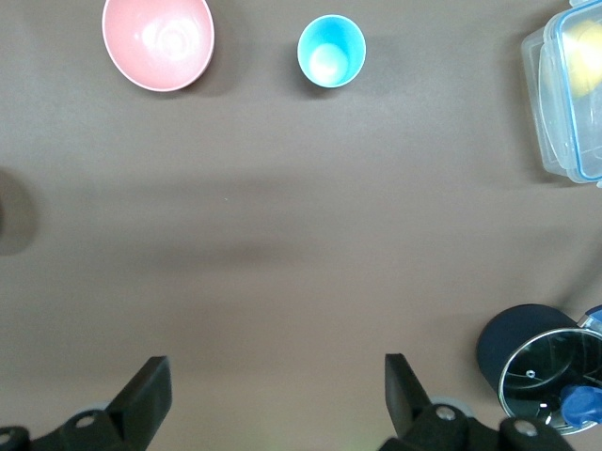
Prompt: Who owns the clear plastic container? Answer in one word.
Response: Unknown

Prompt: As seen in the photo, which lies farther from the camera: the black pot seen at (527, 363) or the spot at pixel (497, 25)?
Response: black pot seen at (527, 363)

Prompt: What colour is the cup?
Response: The cup is light blue.

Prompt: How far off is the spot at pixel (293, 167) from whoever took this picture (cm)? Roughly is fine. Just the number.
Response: 52

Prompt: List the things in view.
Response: Bowl, cup, clear plastic container, dark pot with glass lid, gripper fingers

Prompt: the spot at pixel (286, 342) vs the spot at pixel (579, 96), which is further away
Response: spot at pixel (286, 342)

